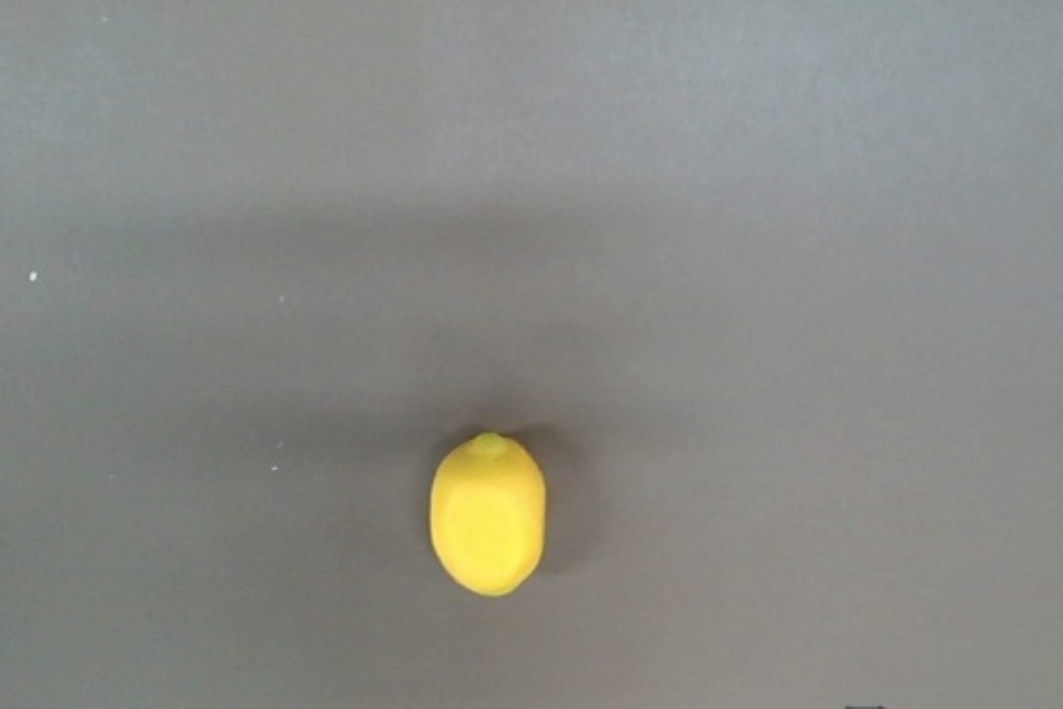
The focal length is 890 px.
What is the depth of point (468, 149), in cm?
45.1
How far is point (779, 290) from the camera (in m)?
0.472
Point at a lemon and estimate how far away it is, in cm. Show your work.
Location: (489, 511)
Endpoints: (488, 432), (488, 596)
Span in the image = 596 − 432 = 164 px
Physical span ≈ 8.7 cm
Distance = focal length × physical span ÷ span in the image = 890 × 8.7 ÷ 164 = 47.2 cm
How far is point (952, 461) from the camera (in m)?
0.501
